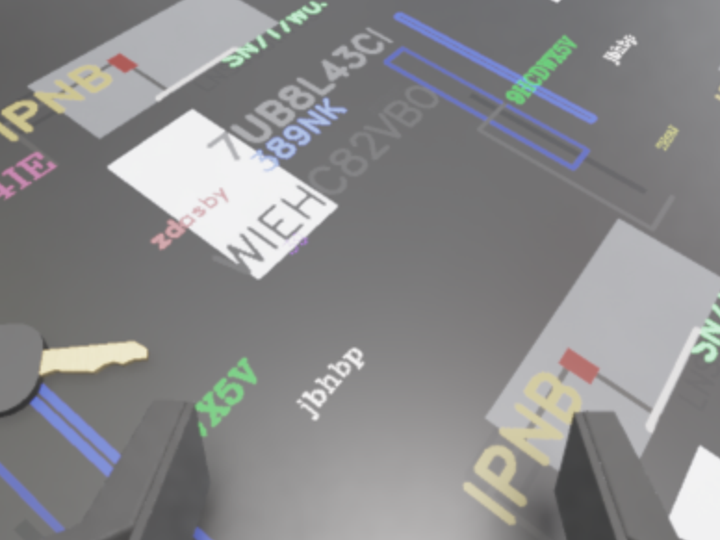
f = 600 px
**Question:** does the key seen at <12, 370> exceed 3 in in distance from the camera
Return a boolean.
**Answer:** true

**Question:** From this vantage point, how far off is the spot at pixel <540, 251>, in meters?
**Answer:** 0.166

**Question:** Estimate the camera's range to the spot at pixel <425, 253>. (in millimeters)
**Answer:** 164

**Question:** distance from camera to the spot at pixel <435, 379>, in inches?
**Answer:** 5.7

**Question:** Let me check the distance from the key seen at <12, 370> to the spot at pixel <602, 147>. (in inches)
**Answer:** 6.9

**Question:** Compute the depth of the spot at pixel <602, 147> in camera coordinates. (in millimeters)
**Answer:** 190

